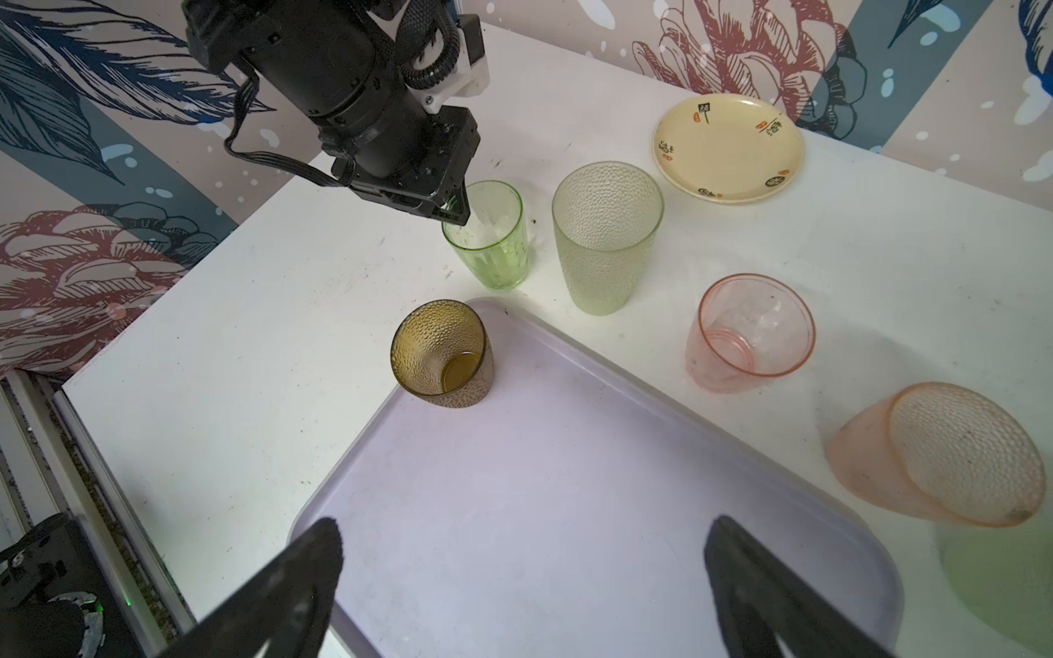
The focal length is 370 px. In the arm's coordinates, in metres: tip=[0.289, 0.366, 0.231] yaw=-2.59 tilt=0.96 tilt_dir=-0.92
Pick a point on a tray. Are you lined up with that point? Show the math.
Tray: pixel (569, 484)
Going straight down, the gripper lands at: (565, 535)
Error right in the image ≈ 0.005 m
Error up in the image ≈ 0.035 m
Image right, in the arm's axes = (cos(yaw), sin(yaw)) = (cos(-2.59), sin(-2.59)) = (-0.852, -0.524)
Image up, in the arm's axes = (-sin(yaw), cos(yaw)) = (0.524, -0.852)
Move = error right × image right + error up × image up = 0.005 × (-0.852, -0.524) + 0.035 × (0.524, -0.852) = (0.014, -0.032) m
Goal = tip + move = (0.289, 0.366) + (0.014, -0.032) = (0.303, 0.334) m
Length of the move = √(0.014² + (-0.032)²) = 0.035 m
Lined up (within 0.02 m)? 0.035 ≥ 0.02, so no
